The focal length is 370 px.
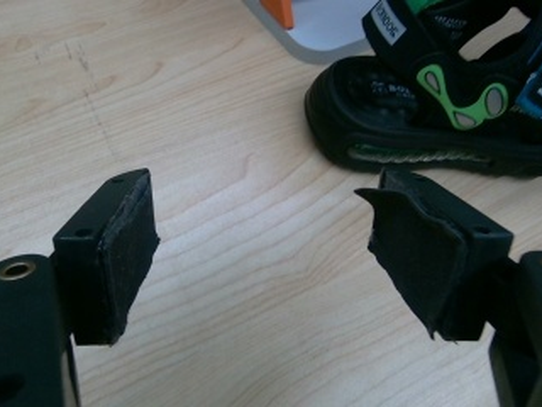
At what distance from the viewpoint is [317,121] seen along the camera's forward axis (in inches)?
8.28

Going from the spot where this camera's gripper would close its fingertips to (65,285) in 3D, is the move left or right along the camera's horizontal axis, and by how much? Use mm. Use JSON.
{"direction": "left", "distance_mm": 38}

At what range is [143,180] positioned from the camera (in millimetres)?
99

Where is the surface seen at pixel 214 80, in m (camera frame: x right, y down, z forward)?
(-0.038, -0.082, 0.244)

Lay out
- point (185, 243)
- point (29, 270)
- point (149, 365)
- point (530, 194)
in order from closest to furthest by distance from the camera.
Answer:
point (29, 270) → point (149, 365) → point (185, 243) → point (530, 194)

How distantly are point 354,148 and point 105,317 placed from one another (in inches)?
6.37

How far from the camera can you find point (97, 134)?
210mm

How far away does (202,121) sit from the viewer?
0.23 metres

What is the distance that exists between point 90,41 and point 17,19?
6.0 cm

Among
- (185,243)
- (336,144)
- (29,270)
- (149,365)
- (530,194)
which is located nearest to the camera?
(29,270)

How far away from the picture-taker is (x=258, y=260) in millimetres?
185

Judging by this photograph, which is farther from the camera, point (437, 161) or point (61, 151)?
point (437, 161)

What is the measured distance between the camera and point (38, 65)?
0.759ft

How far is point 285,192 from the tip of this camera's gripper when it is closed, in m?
0.10

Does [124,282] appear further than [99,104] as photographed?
No

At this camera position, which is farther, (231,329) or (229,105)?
(229,105)

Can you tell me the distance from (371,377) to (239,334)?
61 mm

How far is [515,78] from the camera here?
0.593 ft

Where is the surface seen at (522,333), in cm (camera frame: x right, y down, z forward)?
(4.5, 2.3, 7.0)

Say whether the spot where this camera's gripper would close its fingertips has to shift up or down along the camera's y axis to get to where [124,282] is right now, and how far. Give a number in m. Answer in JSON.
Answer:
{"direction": "down", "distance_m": 0.022}

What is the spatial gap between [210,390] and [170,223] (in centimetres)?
8.2

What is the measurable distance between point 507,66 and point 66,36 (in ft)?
0.88

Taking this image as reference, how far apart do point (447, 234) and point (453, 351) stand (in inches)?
4.95

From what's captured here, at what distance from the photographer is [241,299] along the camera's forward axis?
174 millimetres

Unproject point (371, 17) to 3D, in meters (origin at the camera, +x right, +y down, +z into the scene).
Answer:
(0.047, -0.088, 0.178)

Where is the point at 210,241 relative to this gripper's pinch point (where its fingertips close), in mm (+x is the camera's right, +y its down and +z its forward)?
(-27, 24, 79)

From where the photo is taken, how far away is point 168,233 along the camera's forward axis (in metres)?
0.19
